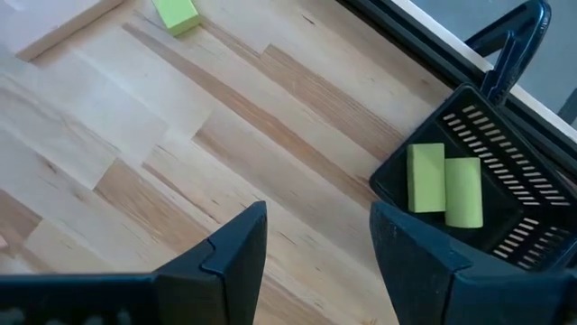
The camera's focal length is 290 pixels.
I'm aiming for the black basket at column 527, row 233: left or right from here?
right
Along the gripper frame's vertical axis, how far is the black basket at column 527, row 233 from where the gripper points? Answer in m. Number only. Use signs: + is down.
0.094
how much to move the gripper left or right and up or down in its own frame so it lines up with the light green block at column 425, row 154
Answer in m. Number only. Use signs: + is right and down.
[0.106, 0.027]
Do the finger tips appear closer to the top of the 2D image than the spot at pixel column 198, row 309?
yes
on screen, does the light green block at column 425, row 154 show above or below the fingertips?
above
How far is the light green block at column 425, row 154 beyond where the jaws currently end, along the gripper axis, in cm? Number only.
14.9
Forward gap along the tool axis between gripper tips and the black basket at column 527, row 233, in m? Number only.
0.126
